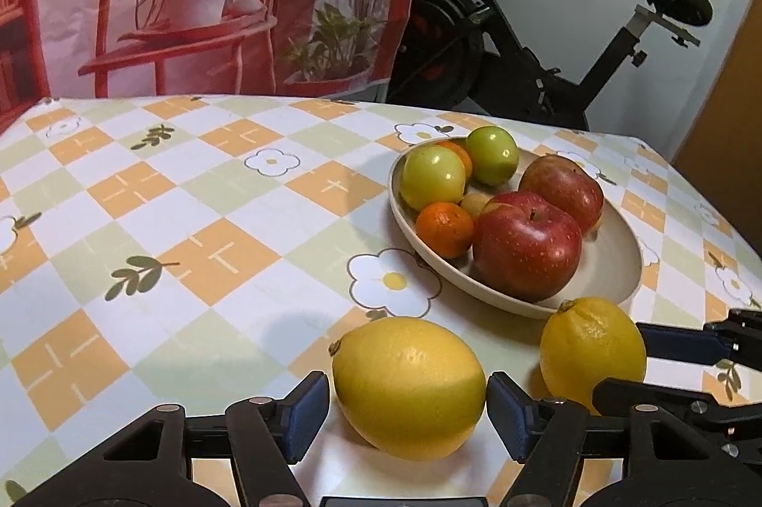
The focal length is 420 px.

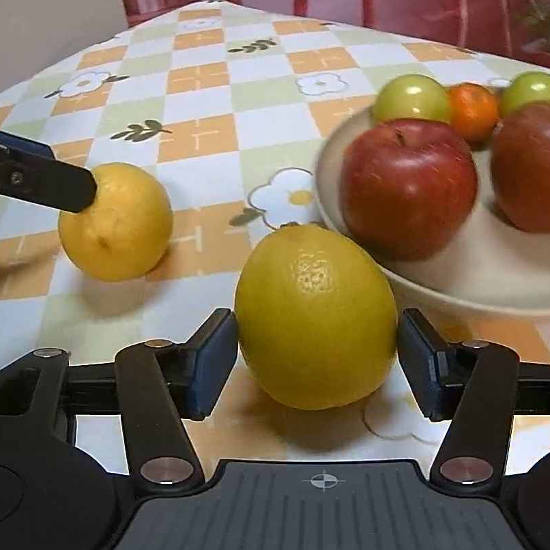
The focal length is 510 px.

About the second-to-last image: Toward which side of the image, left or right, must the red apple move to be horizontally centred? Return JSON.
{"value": "left"}
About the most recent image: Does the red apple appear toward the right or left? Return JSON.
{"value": "right"}
